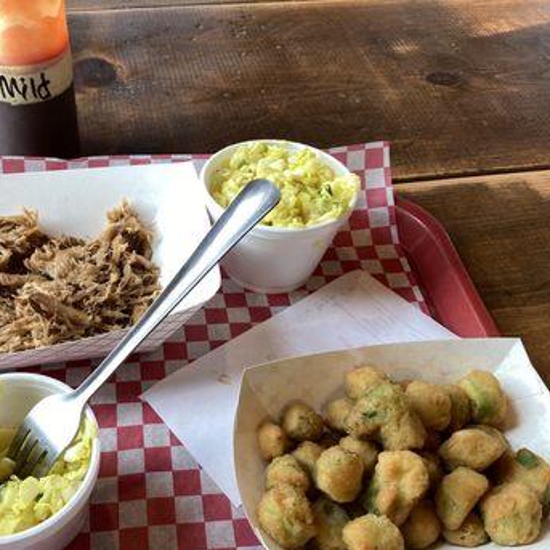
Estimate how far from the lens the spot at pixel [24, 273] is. The distance between the camera and the spot at pixel [24, 273] comes out to 53.8cm.
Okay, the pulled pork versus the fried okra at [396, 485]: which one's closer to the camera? From the camera's viewpoint, the closer of the pulled pork and the fried okra at [396, 485] is the fried okra.
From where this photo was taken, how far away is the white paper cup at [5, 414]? The white paper cup at [5, 414] sits 46.1cm from the camera.
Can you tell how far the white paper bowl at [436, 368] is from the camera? Along the camera's viewing axis, the white paper bowl at [436, 368] is 49.6cm out.
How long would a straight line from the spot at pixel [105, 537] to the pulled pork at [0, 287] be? Straight-line distance, the spot at pixel [105, 537] to the pulled pork at [0, 287]: 14.2cm.
